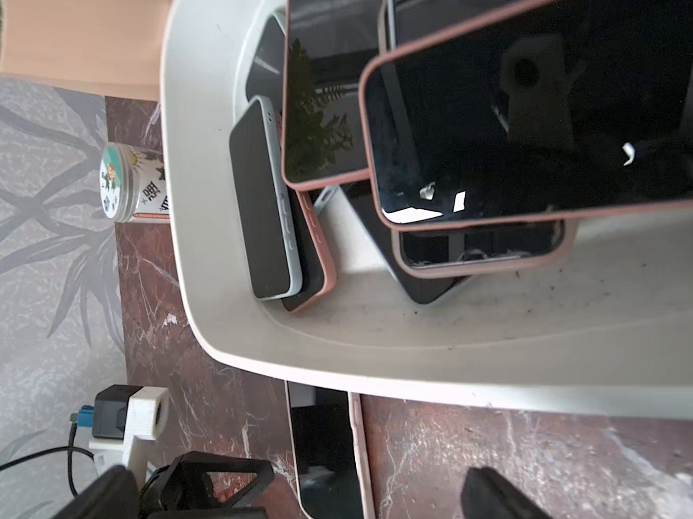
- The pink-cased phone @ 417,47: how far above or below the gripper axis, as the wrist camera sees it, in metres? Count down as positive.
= -0.11
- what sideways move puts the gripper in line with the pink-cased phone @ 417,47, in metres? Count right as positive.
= 0.05
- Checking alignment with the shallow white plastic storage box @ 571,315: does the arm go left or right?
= right
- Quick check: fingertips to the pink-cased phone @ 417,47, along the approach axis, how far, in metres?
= 0.12
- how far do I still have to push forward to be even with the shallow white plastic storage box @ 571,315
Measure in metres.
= 0.08
